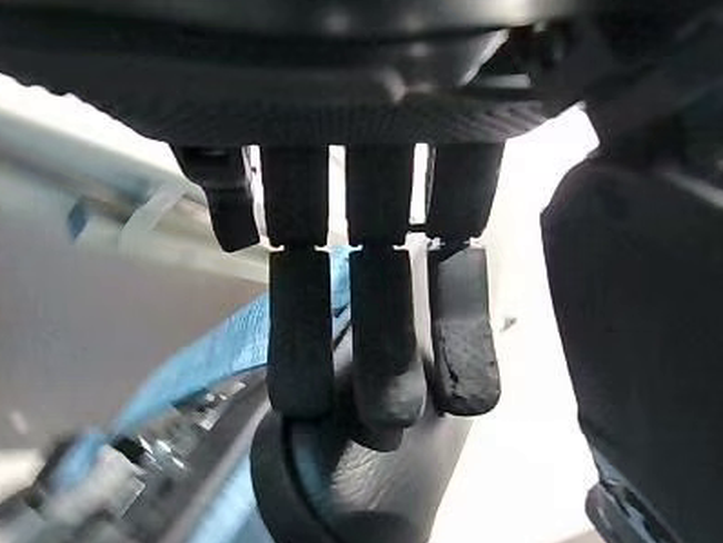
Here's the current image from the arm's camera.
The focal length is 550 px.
Tell me which of pixel (x=351, y=133) and pixel (x=306, y=202) is more distant from the lens. Answer in a sentence.
Answer:
Between pixel (x=306, y=202) and pixel (x=351, y=133), the one that lies farther from the camera is pixel (x=306, y=202).
Distance of pixel (x=393, y=540) from the lens? Answer in a sentence.
Answer:
Seen from the camera, pixel (x=393, y=540) lies at a depth of 0.123 m.
distance from camera to pixel (x=493, y=171)? Answer in a sentence.
Answer:
The distance from the camera to pixel (x=493, y=171) is 0.123 m.
depth from camera for pixel (x=284, y=280)
Answer in a sentence.
Answer:
From the lens, pixel (x=284, y=280) is about 0.124 m away.
